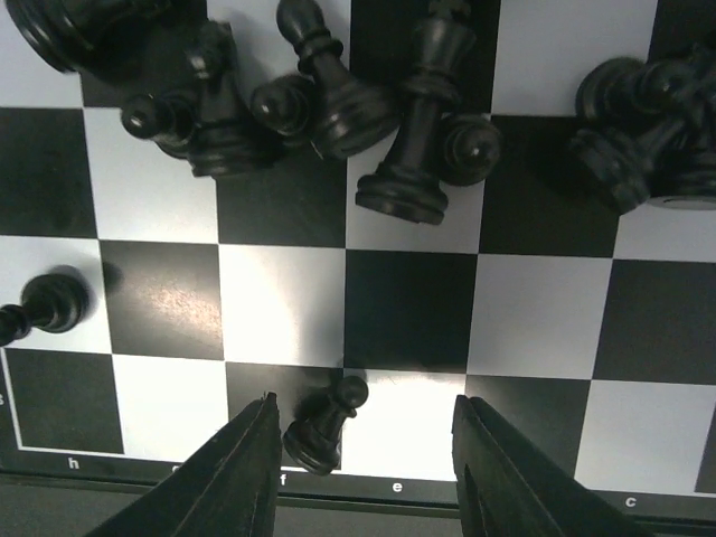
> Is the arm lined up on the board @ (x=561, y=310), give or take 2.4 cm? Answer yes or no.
No
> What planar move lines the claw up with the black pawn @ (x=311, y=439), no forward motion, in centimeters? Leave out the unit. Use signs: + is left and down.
1.4, 1.6
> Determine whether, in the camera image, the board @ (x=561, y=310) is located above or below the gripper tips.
Above
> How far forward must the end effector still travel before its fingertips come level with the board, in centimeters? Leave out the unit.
2.1
